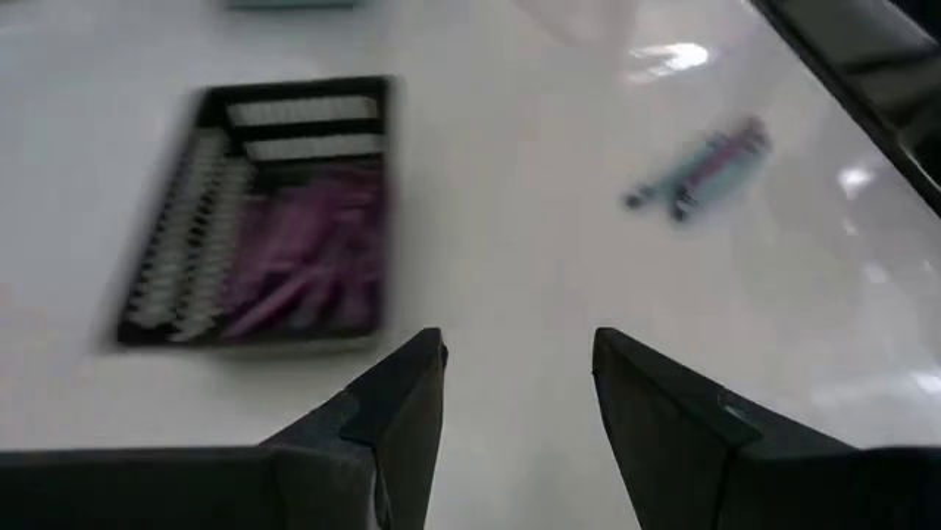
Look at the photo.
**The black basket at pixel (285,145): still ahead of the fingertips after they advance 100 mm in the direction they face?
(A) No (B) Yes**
B

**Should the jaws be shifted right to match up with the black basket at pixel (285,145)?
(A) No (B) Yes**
A

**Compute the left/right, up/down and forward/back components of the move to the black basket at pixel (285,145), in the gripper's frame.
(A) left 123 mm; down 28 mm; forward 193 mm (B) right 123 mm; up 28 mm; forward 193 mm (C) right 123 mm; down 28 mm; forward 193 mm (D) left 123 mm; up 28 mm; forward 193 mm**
D

